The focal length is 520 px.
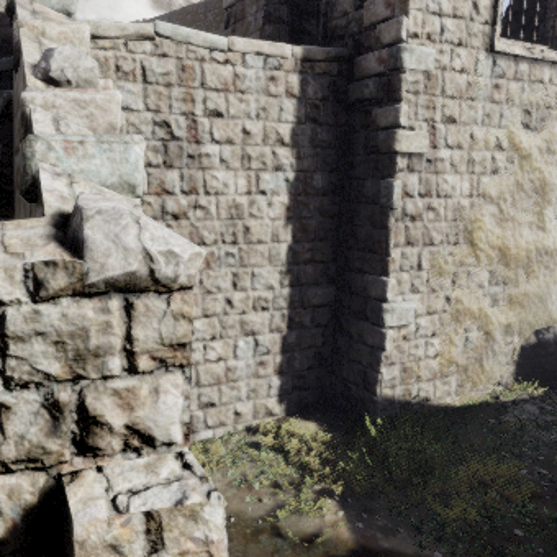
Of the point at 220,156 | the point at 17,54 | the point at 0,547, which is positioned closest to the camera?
the point at 0,547

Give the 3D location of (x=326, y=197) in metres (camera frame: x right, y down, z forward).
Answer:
(0.81, -1.50, 9.92)

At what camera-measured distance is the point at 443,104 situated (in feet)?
30.5

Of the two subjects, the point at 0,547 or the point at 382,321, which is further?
the point at 382,321

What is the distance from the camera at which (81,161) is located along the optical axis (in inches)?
144

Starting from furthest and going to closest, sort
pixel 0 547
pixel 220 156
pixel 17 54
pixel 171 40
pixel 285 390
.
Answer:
pixel 285 390 → pixel 220 156 → pixel 171 40 → pixel 17 54 → pixel 0 547

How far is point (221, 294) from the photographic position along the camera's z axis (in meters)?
9.01

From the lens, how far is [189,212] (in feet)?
27.6

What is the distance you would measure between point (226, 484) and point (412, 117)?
6609mm

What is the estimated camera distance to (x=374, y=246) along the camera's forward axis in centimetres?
947

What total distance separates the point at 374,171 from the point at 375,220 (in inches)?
33.0

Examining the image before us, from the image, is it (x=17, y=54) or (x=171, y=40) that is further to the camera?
(x=171, y=40)

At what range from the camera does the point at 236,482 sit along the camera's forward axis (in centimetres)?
835

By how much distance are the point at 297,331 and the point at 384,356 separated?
1.57 m

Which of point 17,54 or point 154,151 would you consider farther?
point 154,151

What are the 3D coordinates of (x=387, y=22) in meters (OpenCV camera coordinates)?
(1.68, -4.14, 8.84)

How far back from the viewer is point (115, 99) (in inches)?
175

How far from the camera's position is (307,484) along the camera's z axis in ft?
27.5

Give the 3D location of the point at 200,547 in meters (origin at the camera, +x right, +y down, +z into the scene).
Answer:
(-0.41, 1.36, 2.65)

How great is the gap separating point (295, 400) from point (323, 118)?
5259 millimetres

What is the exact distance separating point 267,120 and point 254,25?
4485mm

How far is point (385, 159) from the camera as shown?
913cm

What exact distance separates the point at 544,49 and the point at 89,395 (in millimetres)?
10713
